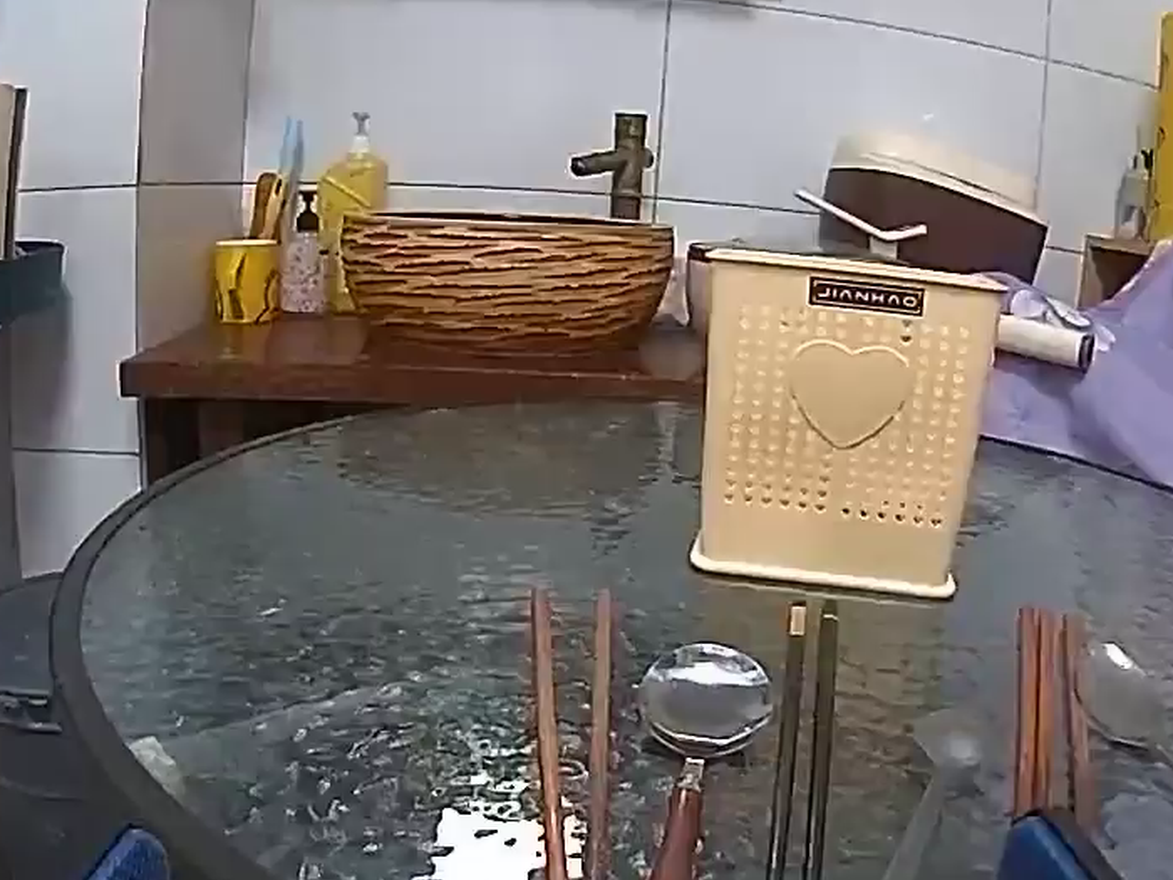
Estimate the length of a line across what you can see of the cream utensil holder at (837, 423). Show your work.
Physical span ≈ 13.2 cm
Edge pixels: (705, 409), (977, 437)
Span in pixels = sqrt((977 - 705)^2 + (437 - 409)^2) = 273 px
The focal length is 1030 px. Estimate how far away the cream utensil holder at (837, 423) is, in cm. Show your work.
Distance from the camera = focal length * physical span / span in pixels = 1030 * 13.2 / 273 = 49.8 cm
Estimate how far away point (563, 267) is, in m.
1.032
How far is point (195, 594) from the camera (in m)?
0.450
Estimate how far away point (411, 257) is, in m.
1.034
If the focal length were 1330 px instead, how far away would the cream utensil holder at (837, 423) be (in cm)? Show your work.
Distance from the camera = focal length * physical span / span in pixels = 1330 * 13.2 / 273 = 64.3 cm
